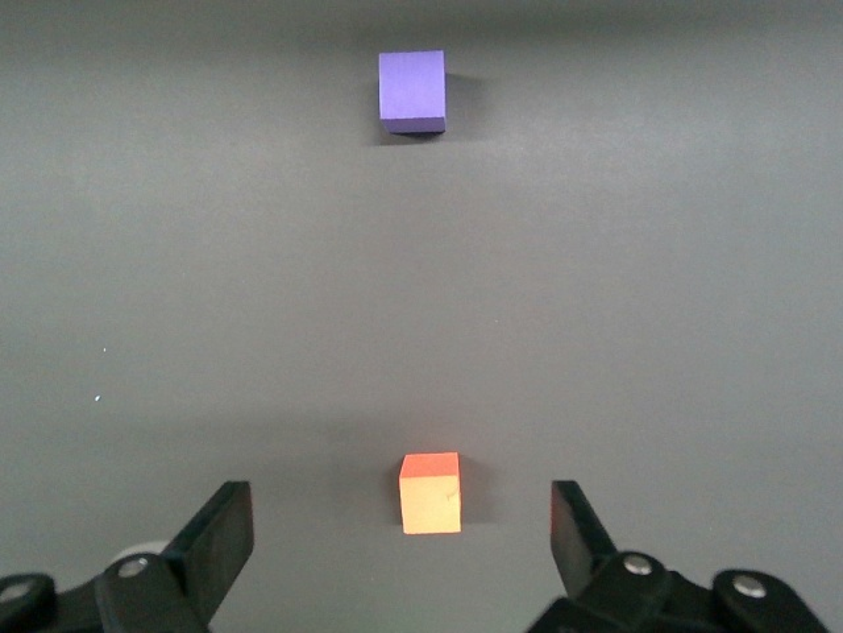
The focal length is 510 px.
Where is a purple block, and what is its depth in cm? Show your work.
Position in the image: (412, 90)
Edges: (412, 52), (412, 133)
Span in the image = 133 - 52 = 81 px
Actual span ~ 7.5 cm
Distance = focal length * actual span / span in the image = 510 * 7.5 / 81 = 47.2 cm
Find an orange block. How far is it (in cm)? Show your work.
Position in the image: (431, 495)
Edges: (427, 452), (432, 534)
Span in the image = sqrt((432 - 427)**2 + (534 - 452)**2) = 82 px
Actual span ~ 8.5 cm
Distance = focal length * actual span / span in the image = 510 * 8.5 / 82 = 52.9 cm
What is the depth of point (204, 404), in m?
0.591
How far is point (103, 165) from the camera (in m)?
0.564
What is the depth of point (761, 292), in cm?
53.4
